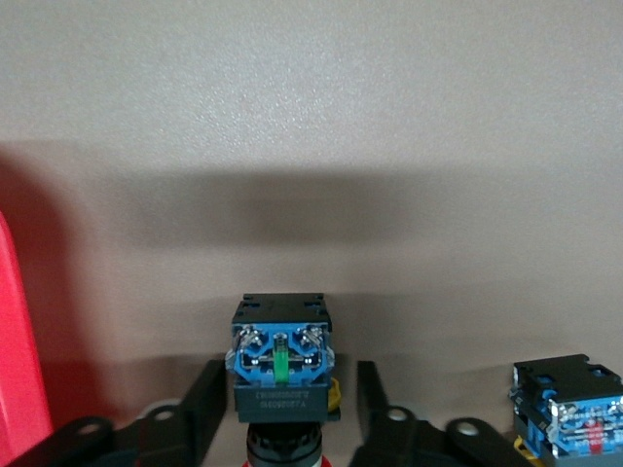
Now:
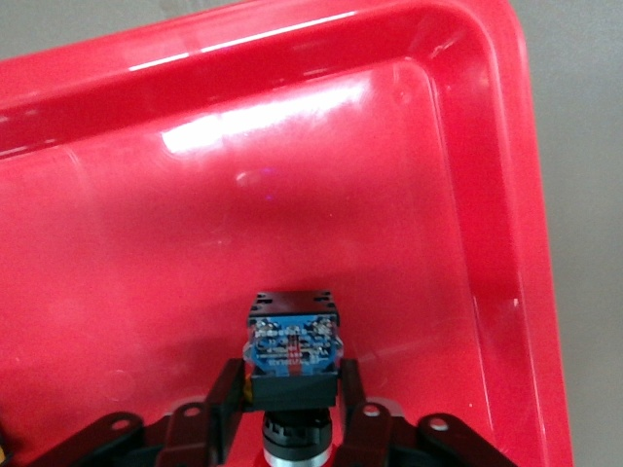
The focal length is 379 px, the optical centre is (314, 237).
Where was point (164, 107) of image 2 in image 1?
out of view
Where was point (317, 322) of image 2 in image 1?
moved
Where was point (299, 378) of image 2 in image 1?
moved
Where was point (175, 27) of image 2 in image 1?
out of view
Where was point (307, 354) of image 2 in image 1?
moved
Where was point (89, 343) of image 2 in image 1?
out of view
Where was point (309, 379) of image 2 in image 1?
moved
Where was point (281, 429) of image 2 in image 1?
moved
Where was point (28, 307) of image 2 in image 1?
out of view
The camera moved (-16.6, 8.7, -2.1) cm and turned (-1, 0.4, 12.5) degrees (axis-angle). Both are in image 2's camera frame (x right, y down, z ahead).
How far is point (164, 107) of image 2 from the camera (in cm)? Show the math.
In image 1: out of view, so can't triangulate
Depth ≈ 14.7 cm
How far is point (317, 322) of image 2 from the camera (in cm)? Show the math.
In image 1: it moved, so can't triangulate
Depth ≈ 13.7 cm
